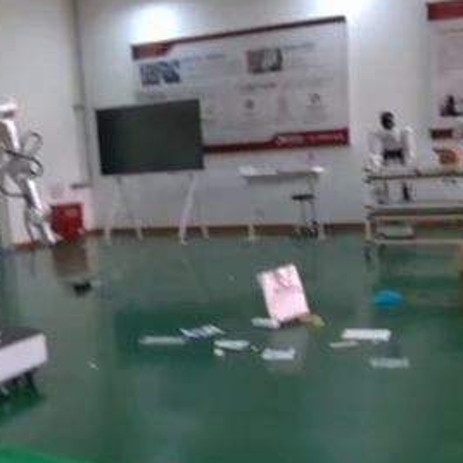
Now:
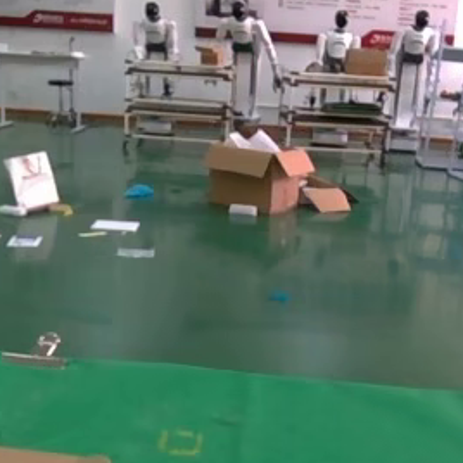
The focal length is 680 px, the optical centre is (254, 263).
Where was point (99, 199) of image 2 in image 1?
[344, 306]
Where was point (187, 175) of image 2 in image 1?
[432, 277]
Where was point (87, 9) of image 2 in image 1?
[323, 126]
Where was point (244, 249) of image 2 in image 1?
out of view
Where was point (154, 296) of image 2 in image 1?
[411, 409]
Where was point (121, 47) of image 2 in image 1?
[359, 157]
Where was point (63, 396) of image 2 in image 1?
out of view
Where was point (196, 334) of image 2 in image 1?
[461, 452]
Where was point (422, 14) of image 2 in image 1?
out of view
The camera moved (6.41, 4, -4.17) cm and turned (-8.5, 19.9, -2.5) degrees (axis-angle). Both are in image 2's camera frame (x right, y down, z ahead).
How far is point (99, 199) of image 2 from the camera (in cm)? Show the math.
In image 1: (344, 306)
Lens distortion: small
Corrected for the turn = (344, 306) rotated by (8.5, -19.9, 2.5) degrees = (105, 202)
Parallax in x = 105 - 99 = 6 px, too small to triangulate
Estimated depth ≈ 441.0 cm
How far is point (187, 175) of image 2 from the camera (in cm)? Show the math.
In image 1: (432, 277)
Lens distortion: small
Corrected for the turn = (432, 277) rotated by (8.5, -19.9, 2.5) degrees = (193, 178)
Parallax in x = 193 - 187 = 6 px, too small to triangulate
Estimated depth ≈ 531.9 cm
